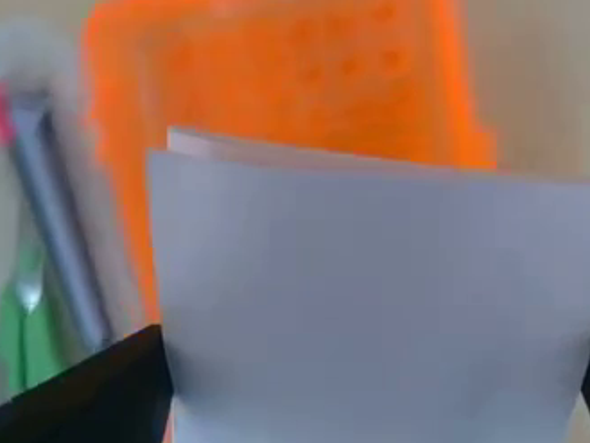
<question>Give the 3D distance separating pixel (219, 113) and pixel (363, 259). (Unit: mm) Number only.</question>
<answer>166</answer>
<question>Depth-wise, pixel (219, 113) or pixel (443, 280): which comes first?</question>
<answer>pixel (443, 280)</answer>
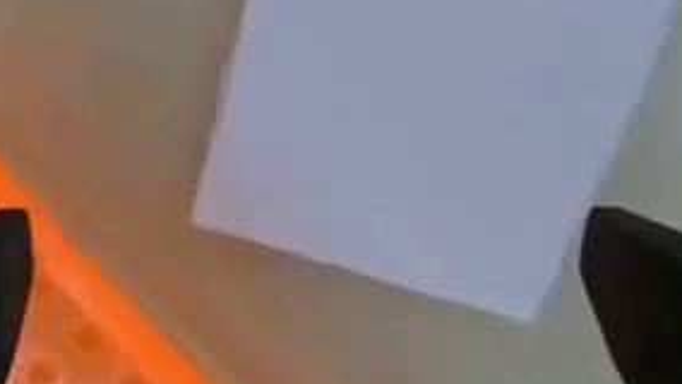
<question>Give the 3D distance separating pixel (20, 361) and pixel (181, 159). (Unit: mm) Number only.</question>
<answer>68</answer>
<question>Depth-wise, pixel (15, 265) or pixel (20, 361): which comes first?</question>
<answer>pixel (15, 265)</answer>
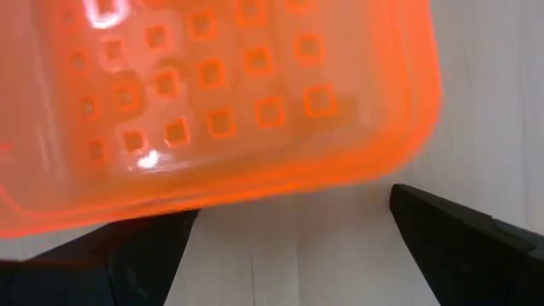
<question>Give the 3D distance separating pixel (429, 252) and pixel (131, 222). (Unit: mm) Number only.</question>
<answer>91</answer>
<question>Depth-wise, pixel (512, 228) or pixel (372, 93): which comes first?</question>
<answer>pixel (512, 228)</answer>
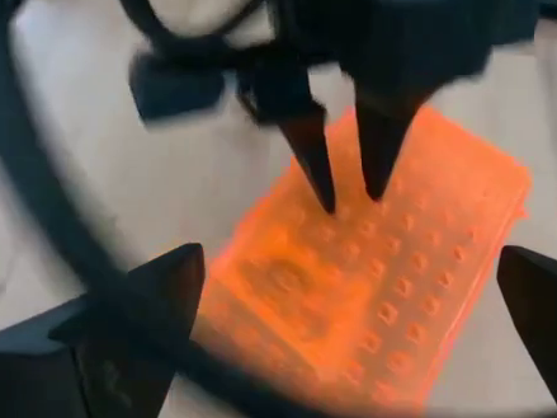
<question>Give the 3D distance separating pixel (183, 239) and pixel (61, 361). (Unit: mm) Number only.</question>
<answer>222</answer>
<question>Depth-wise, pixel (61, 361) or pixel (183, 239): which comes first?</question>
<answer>pixel (61, 361)</answer>
